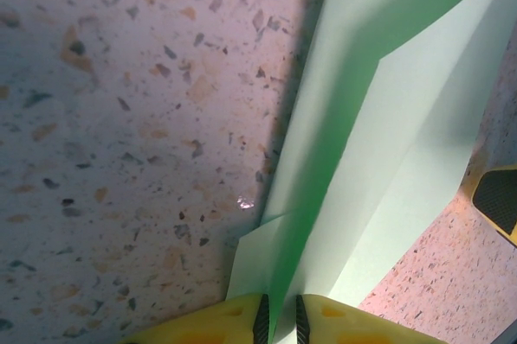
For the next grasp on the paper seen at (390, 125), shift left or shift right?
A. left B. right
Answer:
B
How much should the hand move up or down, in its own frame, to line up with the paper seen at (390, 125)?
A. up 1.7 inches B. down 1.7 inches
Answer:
A
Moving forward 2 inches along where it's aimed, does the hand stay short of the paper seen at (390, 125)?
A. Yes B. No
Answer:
B
